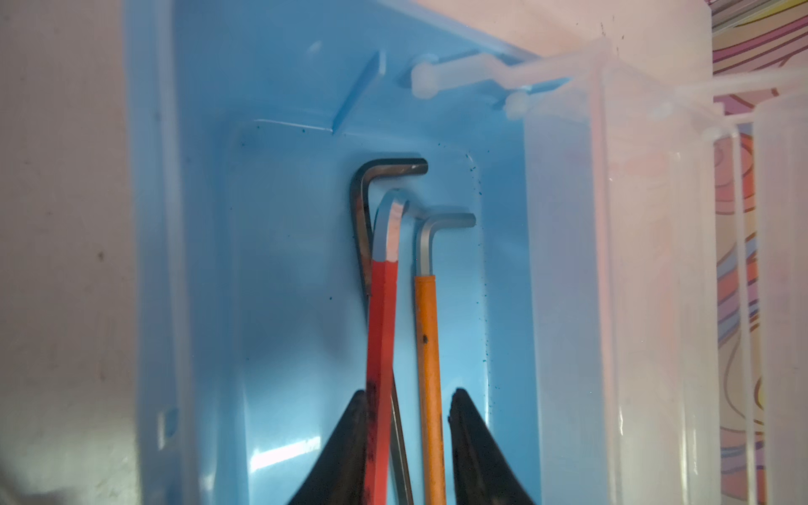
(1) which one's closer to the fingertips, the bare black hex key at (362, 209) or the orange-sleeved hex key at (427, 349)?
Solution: orange-sleeved hex key
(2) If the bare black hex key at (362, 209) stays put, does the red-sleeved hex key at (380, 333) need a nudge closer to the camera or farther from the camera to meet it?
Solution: farther
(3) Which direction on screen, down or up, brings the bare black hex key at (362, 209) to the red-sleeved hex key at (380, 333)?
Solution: down
